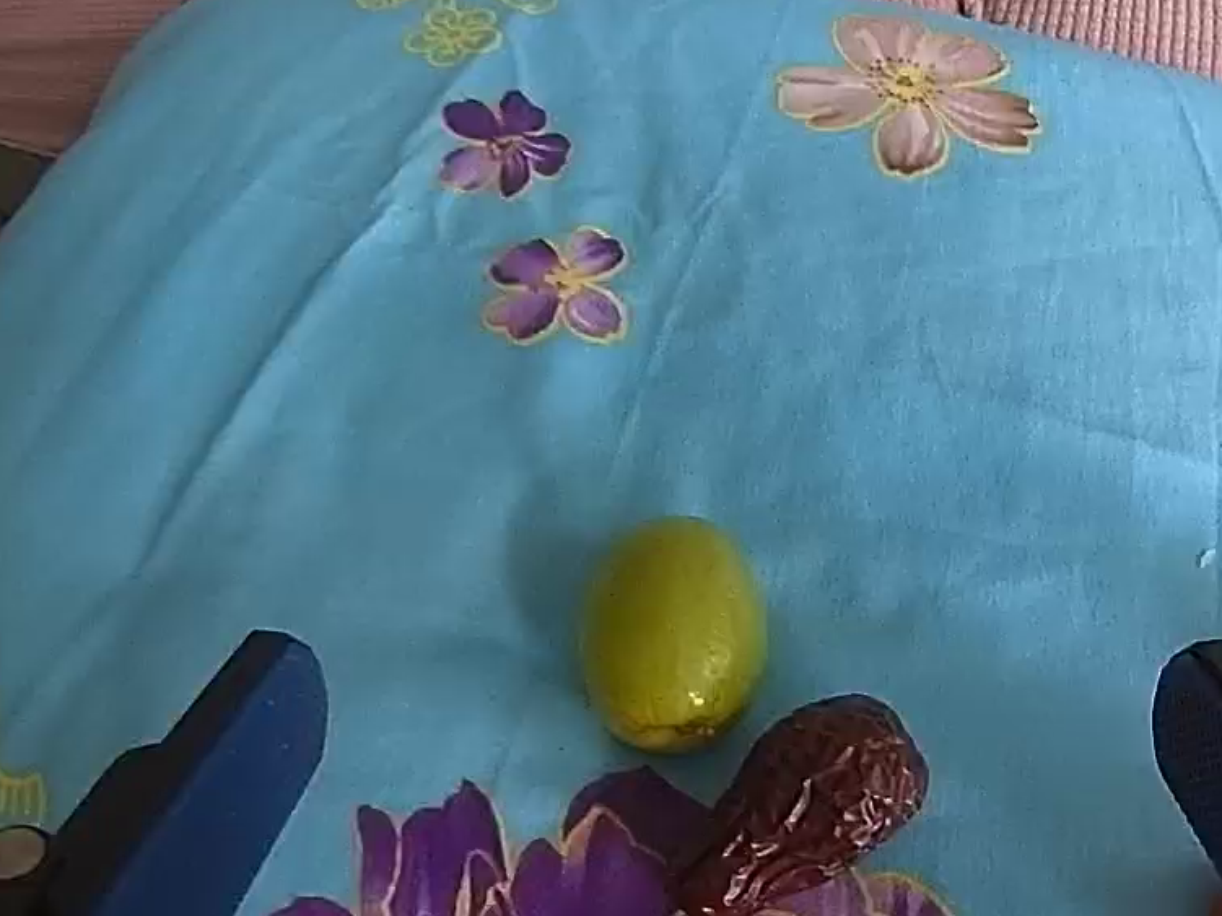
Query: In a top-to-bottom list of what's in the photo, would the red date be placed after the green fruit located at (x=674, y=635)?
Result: yes
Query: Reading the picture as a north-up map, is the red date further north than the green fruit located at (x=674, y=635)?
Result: no
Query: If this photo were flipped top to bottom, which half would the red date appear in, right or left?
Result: right
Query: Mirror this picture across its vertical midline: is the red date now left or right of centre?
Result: left
